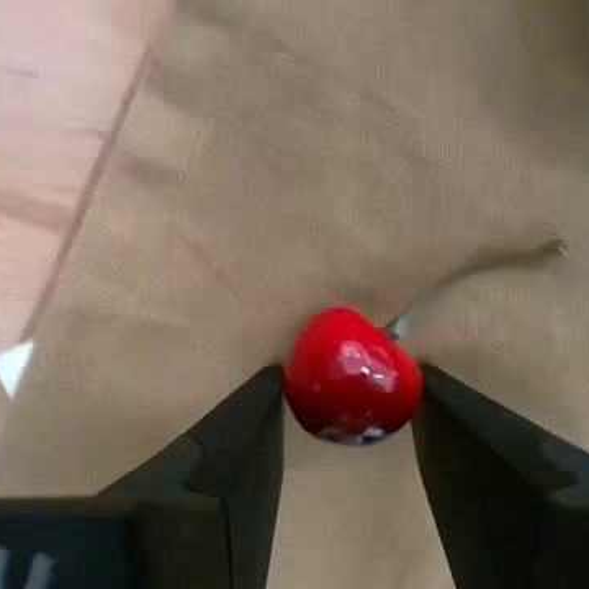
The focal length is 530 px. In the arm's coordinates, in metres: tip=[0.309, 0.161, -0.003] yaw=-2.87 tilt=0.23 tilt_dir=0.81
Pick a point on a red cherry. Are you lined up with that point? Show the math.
Red cherry: at (354, 377)
Going straight down, the gripper lands at: (356, 385)
Offset right in the picture ≈ 0.001 m
Offset up in the picture ≈ 0.011 m
Picture right, in the arm's axes = (cos(yaw), sin(yaw)) = (cos(-2.87), sin(-2.87)) = (-0.963, -0.268)
Picture up, in the arm's axes = (-sin(yaw), cos(yaw)) = (0.268, -0.963)
Move = offset right × picture right + offset up × picture up = 0.001 × (-0.963, -0.268) + 0.011 × (0.268, -0.963) = (0.002, -0.011) m
New position = tip + move = (0.309, 0.161) + (0.002, -0.011) = (0.311, 0.150) m
Length of the move = √(0.002² + (-0.011)²) = 0.011 m
Lined up (within 0.02 m)? 0.011 < 0.02, so yes
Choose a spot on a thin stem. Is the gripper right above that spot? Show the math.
Thin stem: at (475, 269)
Going straight down, the gripper lands at: (356, 385)
Offset right in the picture ≈ 0.021 m
Offset up in the picture ≈ 0.026 m
Picture right, in the arm's axes = (cos(yaw), sin(yaw)) = (cos(-2.87), sin(-2.87)) = (-0.963, -0.268)
Picture up, in the arm's axes = (-sin(yaw), cos(yaw)) = (0.268, -0.963)
Move = offset right × picture right + offset up × picture up = 0.021 × (-0.963, -0.268) + 0.026 × (0.268, -0.963) = (-0.013, -0.031) m
New position = tip + move = (0.309, 0.161) + (-0.013, -0.031) = (0.296, 0.130) m
Length of the move = √((-0.013)² + (-0.031)²) = 0.034 m
Lined up (within 0.02 m)? 0.034 ≥ 0.02, so no
